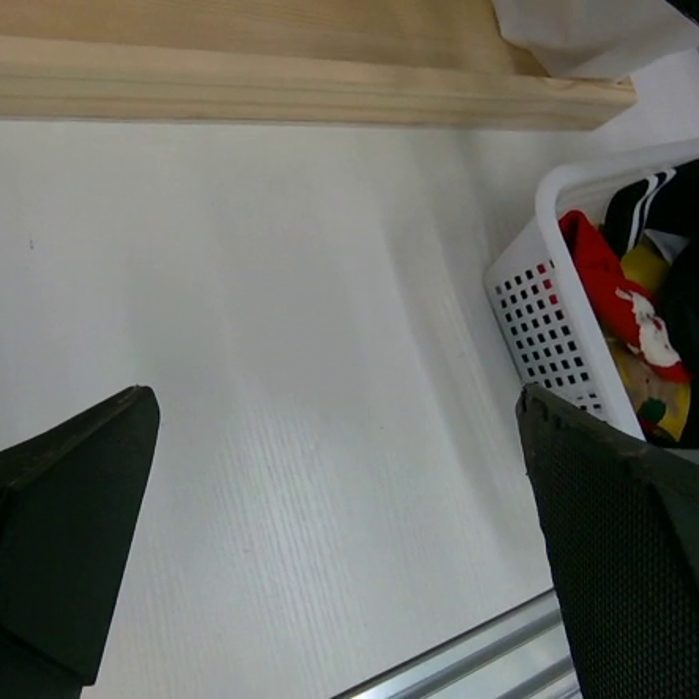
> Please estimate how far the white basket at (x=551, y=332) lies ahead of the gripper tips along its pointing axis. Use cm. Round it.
Around 17 centimeters forward.
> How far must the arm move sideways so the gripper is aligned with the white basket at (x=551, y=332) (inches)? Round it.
Should be 6 inches right.
